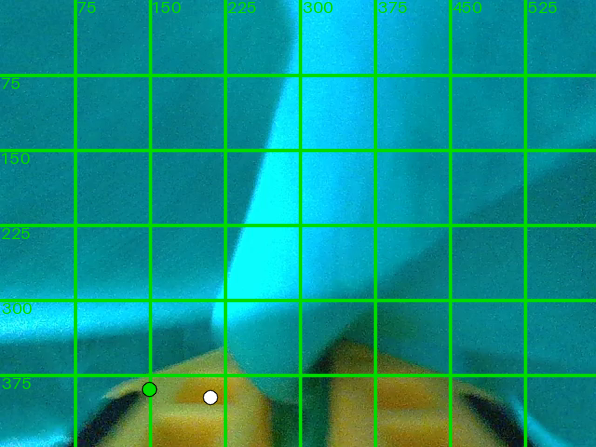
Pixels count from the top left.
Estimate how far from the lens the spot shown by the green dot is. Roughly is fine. 65 mm.
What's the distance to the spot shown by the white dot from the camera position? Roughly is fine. Estimated at 73 mm.
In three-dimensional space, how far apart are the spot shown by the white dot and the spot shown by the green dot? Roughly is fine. roughly 13 mm
